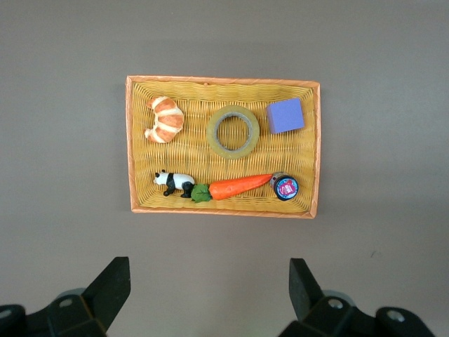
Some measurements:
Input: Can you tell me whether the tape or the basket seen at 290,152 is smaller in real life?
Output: The tape
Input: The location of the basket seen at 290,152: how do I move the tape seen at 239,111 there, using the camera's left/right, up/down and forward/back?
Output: 0.119 m right; 0.081 m down; 0.054 m forward
